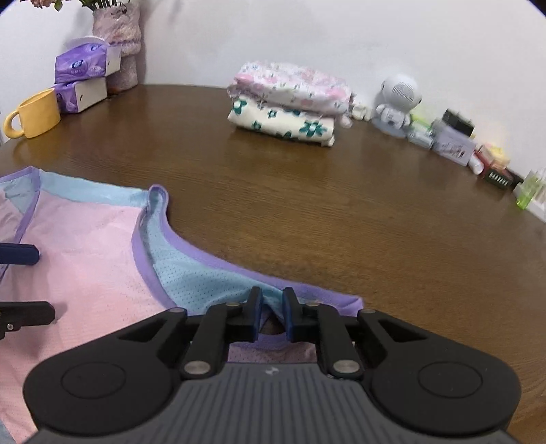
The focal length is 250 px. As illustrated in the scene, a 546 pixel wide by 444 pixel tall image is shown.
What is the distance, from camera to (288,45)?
17.62 inches

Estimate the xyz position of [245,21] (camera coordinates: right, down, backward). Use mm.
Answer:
(-62, -463, -420)

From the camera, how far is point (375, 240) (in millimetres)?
231

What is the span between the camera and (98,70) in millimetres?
344

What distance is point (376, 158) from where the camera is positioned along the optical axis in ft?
1.172

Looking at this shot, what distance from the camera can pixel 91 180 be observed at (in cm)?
23.9

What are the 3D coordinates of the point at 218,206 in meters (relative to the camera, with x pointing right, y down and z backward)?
(-0.051, -0.022, -0.233)

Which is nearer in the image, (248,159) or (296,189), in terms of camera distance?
(296,189)

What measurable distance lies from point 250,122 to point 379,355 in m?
0.336

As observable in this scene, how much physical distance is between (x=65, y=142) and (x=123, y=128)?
0.112m

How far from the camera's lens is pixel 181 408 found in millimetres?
38

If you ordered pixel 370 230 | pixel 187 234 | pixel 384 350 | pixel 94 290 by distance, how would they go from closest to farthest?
pixel 384 350, pixel 94 290, pixel 187 234, pixel 370 230

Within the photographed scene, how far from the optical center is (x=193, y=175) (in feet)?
0.866

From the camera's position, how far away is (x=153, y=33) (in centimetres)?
45.3

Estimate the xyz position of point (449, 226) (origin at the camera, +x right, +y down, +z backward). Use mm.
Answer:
(227, -5, -270)

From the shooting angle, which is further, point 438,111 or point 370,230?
point 438,111

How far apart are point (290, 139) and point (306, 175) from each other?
0.093 m

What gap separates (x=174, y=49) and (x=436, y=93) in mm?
639

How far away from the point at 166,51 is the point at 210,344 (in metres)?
0.692

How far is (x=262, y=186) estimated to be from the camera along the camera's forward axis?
26.4cm

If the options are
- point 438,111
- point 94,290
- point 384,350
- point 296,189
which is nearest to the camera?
point 384,350

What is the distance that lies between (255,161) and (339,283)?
0.591ft

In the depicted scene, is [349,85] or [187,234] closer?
[187,234]
